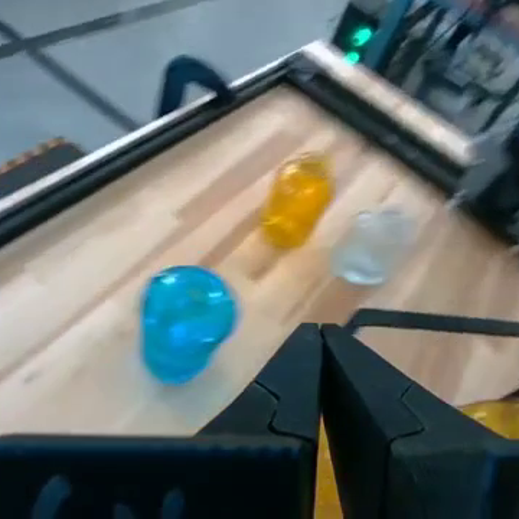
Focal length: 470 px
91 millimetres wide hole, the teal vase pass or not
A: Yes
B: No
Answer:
A
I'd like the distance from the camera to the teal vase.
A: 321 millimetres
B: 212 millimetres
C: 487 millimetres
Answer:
A
